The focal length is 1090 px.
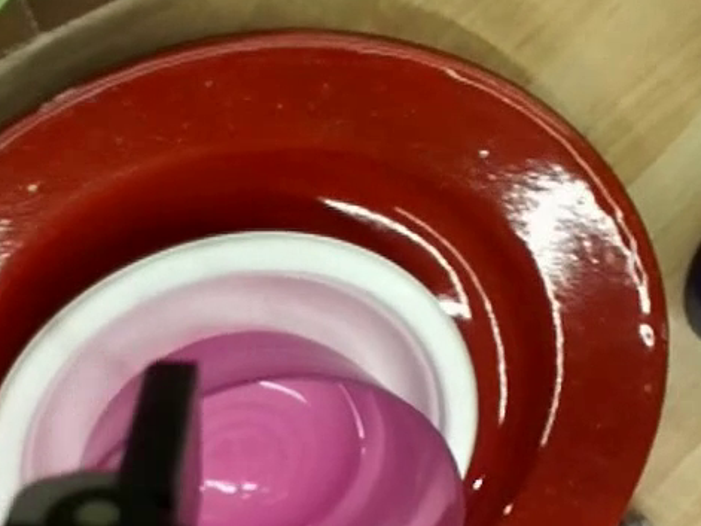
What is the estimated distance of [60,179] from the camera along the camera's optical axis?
0.277 m

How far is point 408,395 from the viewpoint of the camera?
1.104 ft

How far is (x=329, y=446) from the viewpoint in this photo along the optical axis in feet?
1.139

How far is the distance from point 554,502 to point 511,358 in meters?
0.055

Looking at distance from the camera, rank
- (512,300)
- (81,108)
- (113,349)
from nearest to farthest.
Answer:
(81,108)
(113,349)
(512,300)

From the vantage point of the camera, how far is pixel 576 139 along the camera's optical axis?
310 mm

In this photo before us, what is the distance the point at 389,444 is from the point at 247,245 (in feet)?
0.285

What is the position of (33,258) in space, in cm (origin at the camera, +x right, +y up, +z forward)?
(-8.5, 0.1, 28.9)

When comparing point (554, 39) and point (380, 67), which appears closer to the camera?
point (380, 67)

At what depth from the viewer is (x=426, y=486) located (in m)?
0.329

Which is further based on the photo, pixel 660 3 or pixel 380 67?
pixel 660 3

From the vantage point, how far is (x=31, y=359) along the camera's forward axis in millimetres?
294

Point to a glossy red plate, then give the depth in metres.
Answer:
(270,87), 0.281 metres

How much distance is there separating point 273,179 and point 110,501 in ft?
0.637

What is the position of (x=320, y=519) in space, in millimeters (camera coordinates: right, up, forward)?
(-10, -85, 360)

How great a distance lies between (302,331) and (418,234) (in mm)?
45

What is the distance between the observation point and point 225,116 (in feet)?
0.931

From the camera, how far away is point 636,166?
34.9 centimetres
